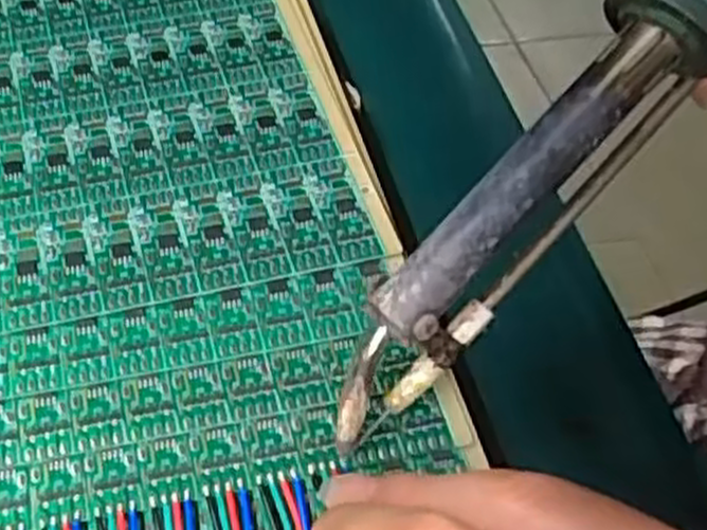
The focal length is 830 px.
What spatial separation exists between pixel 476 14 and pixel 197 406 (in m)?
1.408

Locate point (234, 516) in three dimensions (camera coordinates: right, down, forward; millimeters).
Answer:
(-27, 54, 188)

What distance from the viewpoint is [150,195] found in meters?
0.214

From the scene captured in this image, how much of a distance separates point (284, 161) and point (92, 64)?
2.61 inches

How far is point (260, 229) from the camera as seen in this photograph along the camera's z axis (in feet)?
0.702

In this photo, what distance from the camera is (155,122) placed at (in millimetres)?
227

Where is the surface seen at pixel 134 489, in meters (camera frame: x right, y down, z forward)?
(-0.048, 0.049, 0.183)

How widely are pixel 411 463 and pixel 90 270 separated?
8.7 cm

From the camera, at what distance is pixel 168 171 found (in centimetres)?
21.8

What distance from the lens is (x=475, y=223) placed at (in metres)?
0.181

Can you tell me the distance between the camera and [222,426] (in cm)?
19.3

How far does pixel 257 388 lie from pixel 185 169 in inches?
2.46

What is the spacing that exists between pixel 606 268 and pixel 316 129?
3.569 feet

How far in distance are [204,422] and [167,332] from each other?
23mm

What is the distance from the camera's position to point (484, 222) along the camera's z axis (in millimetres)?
180

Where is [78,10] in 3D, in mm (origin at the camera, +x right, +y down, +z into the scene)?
(-86, -80, 245)

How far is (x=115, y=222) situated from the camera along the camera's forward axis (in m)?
0.207

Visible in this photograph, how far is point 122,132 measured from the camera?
223mm
